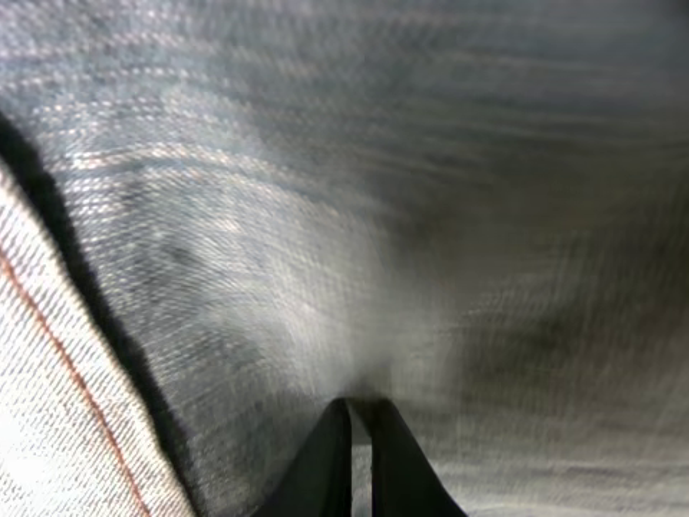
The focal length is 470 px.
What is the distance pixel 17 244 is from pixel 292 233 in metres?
0.05

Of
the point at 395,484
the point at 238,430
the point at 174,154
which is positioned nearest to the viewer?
the point at 395,484

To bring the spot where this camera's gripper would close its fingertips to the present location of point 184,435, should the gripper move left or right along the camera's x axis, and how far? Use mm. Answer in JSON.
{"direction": "left", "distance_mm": 40}

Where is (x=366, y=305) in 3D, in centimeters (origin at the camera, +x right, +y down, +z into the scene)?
(0.5, 1.0, 10.2)

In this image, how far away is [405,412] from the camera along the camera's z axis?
109 millimetres

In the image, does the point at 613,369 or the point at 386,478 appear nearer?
the point at 386,478

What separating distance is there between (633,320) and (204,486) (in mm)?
107

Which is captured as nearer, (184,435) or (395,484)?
(395,484)

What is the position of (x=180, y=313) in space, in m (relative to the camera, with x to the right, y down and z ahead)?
(-0.035, 0.012, 0.101)

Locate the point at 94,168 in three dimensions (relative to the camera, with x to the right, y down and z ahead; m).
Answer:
(-0.046, -0.016, 0.087)

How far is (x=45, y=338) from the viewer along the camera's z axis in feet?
0.31

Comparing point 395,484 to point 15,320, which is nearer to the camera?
point 395,484

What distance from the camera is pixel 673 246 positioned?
92 mm

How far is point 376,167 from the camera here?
8.9 centimetres

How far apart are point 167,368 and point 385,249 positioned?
0.05 m

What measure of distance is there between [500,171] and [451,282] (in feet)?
0.08

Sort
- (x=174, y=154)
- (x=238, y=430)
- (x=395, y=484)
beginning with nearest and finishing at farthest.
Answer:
1. (x=395, y=484)
2. (x=174, y=154)
3. (x=238, y=430)

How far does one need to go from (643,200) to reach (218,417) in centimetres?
10.3

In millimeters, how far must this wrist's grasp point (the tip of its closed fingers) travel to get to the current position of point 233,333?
35

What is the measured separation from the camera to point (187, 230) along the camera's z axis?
96 mm

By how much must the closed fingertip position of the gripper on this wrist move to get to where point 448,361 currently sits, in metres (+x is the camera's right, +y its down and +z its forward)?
(0.020, -0.010, 0.011)

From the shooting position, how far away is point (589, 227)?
0.303 feet

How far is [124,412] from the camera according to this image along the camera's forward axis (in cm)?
10.3

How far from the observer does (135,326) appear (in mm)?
99

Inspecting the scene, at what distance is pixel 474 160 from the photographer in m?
0.09
